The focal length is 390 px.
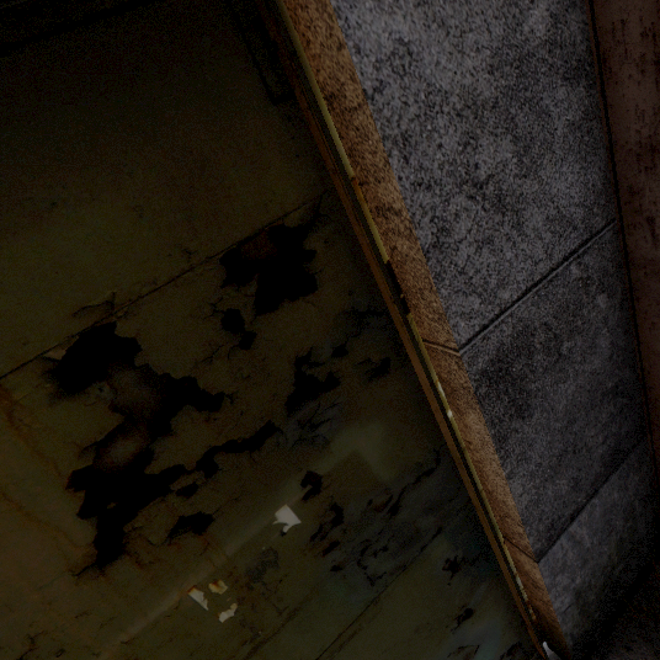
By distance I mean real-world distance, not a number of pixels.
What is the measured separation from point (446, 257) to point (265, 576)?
1.32m

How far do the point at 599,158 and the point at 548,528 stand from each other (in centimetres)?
171

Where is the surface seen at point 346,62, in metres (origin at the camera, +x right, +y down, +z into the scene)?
(0.04, -0.72, 1.04)

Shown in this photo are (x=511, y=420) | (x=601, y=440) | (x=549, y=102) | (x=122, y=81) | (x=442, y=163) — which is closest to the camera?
(x=122, y=81)

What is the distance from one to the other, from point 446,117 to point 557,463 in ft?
5.31

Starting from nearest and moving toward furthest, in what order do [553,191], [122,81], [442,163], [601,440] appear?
[122,81] → [442,163] → [553,191] → [601,440]

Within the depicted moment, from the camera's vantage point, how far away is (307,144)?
1228 millimetres

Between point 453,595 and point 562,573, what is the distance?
59cm

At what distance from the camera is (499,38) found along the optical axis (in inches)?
48.3

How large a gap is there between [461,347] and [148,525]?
1.18 m

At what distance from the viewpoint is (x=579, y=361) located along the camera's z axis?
180 centimetres

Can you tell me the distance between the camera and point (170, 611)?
133 cm

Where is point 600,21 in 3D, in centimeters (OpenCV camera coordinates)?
(97, -111, 139)

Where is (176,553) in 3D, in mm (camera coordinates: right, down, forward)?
(-498, 726, 1298)

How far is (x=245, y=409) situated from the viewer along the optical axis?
4.30 ft

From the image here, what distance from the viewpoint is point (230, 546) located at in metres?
1.39

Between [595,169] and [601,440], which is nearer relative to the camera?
[595,169]

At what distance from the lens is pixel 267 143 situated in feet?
3.84

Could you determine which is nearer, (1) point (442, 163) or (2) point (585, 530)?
(1) point (442, 163)

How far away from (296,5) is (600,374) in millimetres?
1970

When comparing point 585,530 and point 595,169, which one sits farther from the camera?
point 585,530

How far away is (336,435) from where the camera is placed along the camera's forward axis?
151cm

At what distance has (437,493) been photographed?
6.06 feet
